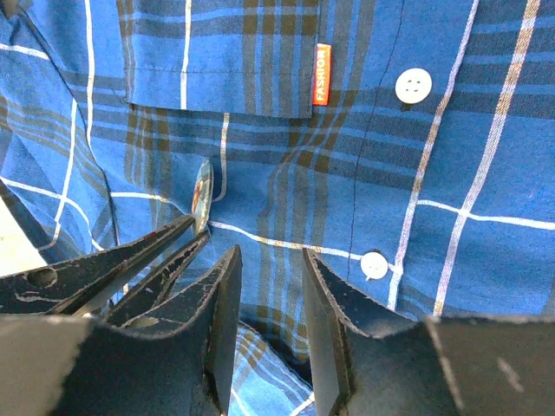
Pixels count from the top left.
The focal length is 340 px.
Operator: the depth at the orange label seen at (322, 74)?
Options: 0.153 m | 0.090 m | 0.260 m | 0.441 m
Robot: 0.153 m
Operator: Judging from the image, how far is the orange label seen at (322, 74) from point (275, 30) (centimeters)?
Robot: 2.7 cm
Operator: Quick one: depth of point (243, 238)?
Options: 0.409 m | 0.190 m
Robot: 0.190 m
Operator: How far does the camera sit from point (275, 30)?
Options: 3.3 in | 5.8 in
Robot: 5.8 in
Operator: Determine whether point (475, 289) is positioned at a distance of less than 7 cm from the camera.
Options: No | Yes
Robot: No
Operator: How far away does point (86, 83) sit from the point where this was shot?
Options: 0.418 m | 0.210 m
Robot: 0.210 m
